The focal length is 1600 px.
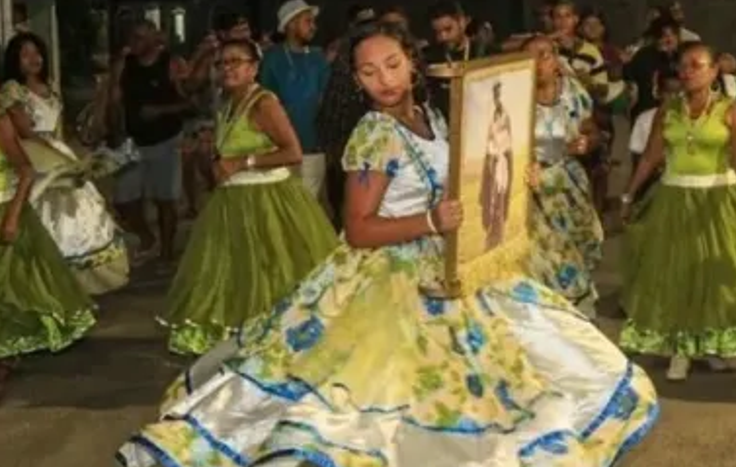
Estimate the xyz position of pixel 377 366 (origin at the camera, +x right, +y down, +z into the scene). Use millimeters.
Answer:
(31, 414, 4990)

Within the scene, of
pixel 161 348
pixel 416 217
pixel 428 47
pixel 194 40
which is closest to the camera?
pixel 416 217

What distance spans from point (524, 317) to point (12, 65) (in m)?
5.75

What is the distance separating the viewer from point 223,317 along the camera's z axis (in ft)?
27.0

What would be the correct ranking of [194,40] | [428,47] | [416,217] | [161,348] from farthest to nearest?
[194,40] → [161,348] → [428,47] → [416,217]

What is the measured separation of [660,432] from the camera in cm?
714

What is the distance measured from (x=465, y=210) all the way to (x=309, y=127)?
6226 millimetres

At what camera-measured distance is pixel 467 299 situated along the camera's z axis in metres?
5.13

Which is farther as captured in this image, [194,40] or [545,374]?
[194,40]

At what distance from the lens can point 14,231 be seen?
805cm

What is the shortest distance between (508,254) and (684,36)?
6300mm

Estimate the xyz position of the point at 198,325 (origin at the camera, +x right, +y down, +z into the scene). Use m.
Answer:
(-0.87, 0.47, 8.26)

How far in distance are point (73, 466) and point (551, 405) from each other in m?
2.63

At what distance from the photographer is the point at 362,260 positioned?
5170mm

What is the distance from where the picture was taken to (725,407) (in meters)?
7.57

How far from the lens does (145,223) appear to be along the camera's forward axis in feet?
41.0

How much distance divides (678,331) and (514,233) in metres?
2.85

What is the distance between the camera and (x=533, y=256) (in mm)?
8636

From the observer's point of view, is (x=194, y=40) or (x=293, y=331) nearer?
(x=293, y=331)

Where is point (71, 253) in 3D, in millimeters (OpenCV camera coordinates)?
(-1963, 129, 10658)

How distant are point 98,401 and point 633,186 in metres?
2.94

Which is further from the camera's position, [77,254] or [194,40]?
[194,40]

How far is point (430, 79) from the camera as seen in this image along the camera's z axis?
5.37 meters
